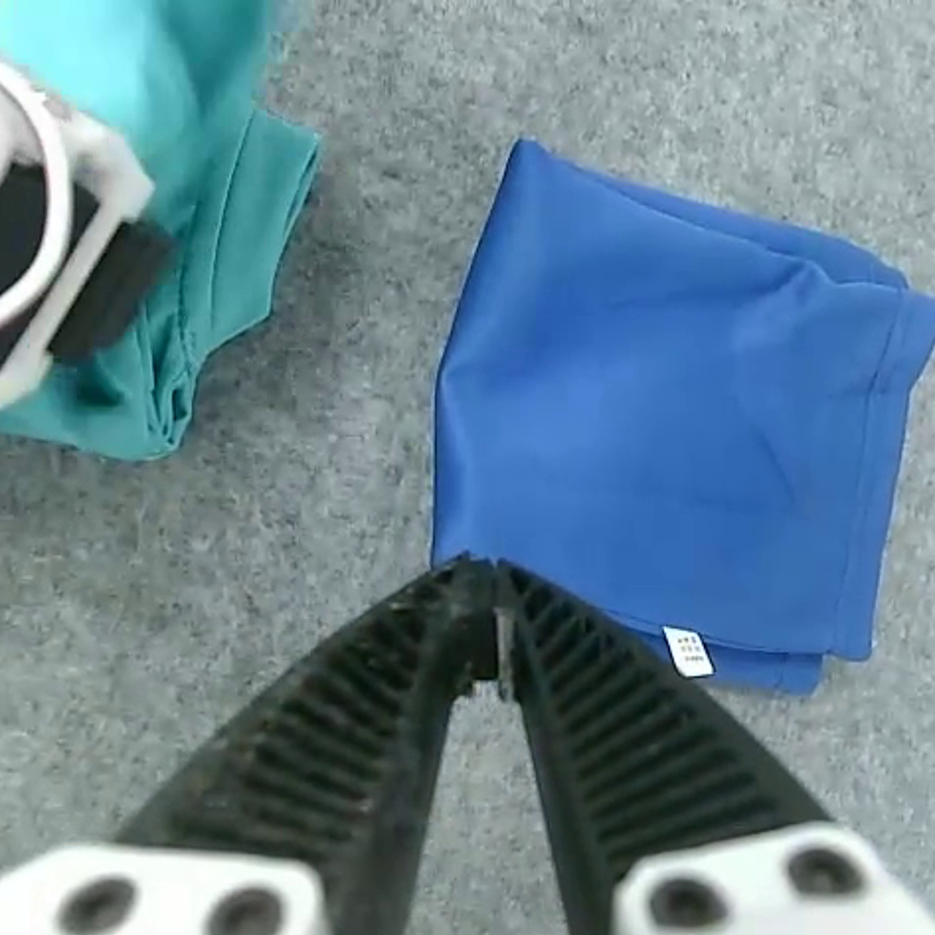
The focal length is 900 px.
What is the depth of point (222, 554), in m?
0.273
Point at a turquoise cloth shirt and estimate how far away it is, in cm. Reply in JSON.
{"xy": [232, 236], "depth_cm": 24.9}
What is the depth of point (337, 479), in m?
0.285
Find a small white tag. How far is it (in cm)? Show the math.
Pixel: (688, 651)
Edges: (679, 630), (698, 677)
Size in the image = √((698 − 679)² + (677 − 630)²) = 51 px
Actual size ≈ 1.7 cm
Distance = focal length × actual size / size in the image = 900 × 1.7 / 51 = 30.0 cm
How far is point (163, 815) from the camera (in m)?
0.084
